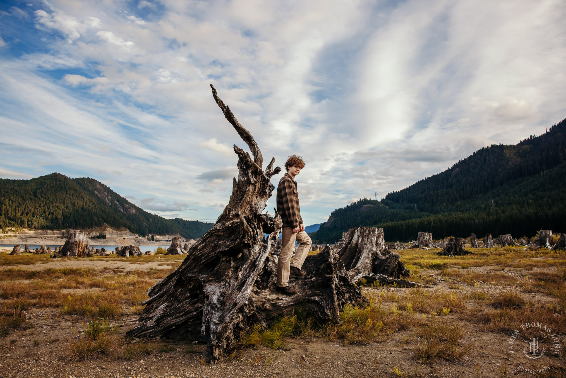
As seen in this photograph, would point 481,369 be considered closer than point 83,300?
Yes

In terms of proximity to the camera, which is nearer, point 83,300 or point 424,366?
point 424,366

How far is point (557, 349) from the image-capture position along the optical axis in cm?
429

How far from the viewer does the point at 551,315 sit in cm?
575

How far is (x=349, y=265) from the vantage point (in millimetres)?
12414

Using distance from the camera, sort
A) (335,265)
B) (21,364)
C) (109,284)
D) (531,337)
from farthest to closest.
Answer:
(109,284) > (335,265) > (531,337) > (21,364)

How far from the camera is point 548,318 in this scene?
5.62m

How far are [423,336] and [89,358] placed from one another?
5592 millimetres

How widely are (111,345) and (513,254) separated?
27.0 metres

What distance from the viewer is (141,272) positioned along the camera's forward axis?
44.5 feet

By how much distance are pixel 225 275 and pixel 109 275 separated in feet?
33.3

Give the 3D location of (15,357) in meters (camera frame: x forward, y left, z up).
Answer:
(3.93, 3.88, -2.44)

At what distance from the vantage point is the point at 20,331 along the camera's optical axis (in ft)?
16.6

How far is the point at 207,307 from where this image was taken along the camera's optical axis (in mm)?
4711

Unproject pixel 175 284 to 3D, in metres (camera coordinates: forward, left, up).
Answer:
(5.59, 2.23, -1.97)

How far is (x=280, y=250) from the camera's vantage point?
238 inches

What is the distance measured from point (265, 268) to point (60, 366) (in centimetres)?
350

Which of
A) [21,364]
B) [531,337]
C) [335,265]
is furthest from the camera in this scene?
[335,265]

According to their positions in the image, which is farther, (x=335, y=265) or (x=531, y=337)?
(x=335, y=265)

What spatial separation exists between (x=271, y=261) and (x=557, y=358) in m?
4.87

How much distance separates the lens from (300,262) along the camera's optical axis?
6016 mm

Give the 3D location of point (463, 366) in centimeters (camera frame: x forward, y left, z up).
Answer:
(386, -258, -253)

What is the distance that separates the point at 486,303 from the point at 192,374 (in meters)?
8.02
